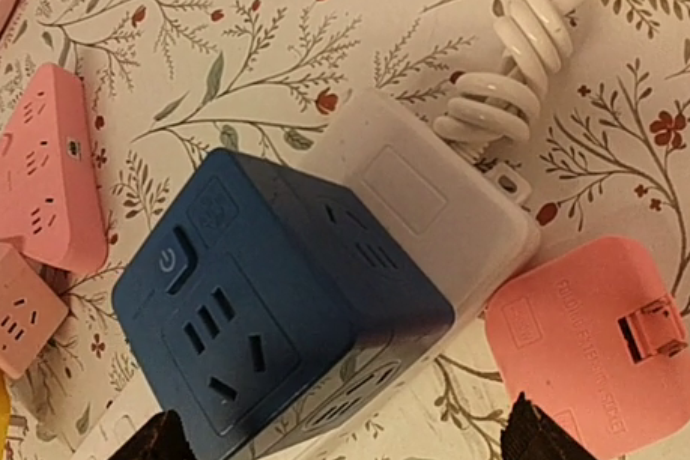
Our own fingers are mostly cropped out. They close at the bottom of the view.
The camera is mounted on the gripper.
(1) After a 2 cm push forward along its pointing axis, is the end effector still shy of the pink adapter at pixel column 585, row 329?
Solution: Yep
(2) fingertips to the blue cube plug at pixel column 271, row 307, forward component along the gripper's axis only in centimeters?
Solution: ~1.9 cm
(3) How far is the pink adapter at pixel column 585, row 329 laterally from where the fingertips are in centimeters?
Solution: Right by 7.1 cm
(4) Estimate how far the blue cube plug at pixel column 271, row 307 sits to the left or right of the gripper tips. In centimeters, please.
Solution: Left by 1.5 cm
